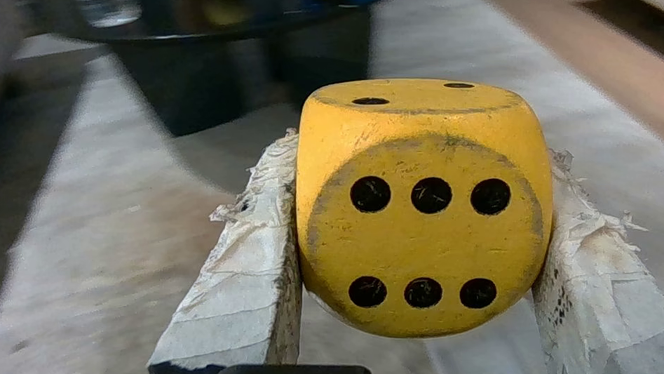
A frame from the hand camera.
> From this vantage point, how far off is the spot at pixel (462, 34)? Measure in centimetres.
159.0cm
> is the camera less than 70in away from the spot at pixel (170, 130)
Yes
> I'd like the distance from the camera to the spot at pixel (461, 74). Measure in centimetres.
139.2cm
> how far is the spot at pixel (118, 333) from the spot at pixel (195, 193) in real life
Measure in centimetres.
36.6cm
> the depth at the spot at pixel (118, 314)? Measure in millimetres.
895mm
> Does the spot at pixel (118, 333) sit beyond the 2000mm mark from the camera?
No
